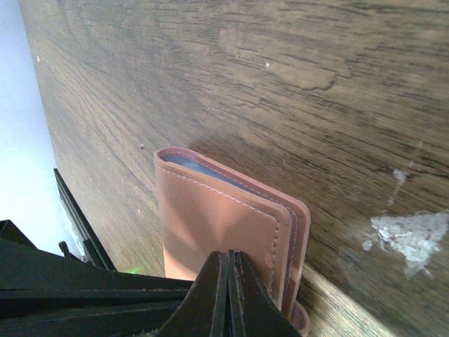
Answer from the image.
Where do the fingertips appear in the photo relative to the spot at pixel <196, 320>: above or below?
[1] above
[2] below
1
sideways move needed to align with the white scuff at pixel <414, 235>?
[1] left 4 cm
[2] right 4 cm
2
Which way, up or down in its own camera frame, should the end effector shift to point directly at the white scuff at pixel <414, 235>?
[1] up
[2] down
1
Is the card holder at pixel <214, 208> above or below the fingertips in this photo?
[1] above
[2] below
1
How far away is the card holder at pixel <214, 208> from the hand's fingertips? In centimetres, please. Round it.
2 cm
